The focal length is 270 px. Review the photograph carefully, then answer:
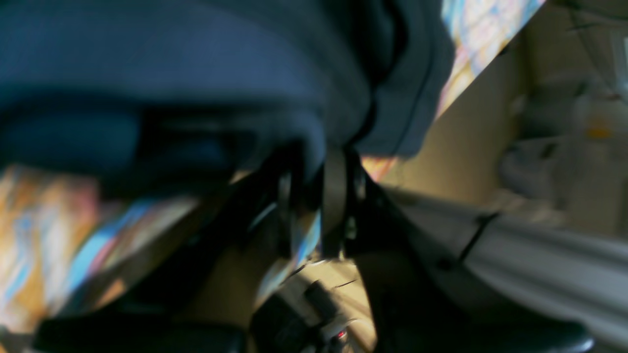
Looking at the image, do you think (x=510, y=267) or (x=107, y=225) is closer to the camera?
(x=107, y=225)

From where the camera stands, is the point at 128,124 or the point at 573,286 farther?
the point at 573,286

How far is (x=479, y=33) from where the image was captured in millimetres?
150

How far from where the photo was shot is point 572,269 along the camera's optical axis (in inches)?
5.52

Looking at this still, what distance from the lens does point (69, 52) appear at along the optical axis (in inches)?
2.55

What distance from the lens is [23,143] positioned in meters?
0.065

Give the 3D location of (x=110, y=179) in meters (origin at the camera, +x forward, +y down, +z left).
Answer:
(0.076, 0.000, 0.060)

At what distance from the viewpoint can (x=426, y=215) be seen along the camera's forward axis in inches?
8.24

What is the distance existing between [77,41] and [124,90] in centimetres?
1.4

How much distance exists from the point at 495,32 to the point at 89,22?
0.193m

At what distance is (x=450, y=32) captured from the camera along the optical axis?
0.449 ft

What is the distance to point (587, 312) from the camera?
12.6 centimetres

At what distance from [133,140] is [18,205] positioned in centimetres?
3.1

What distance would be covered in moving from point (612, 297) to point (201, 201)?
19.0 cm

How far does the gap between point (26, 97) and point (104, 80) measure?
0.017 meters

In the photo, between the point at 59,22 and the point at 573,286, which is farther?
the point at 573,286

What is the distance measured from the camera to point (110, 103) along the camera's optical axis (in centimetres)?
7.2

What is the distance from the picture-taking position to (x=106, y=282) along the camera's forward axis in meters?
0.082

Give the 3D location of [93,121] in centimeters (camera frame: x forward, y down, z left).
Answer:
(7.1, -1.6, 6.1)

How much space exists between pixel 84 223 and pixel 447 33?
0.169 m

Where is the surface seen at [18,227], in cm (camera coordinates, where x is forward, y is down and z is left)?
(6.8, 1.3, 7.9)
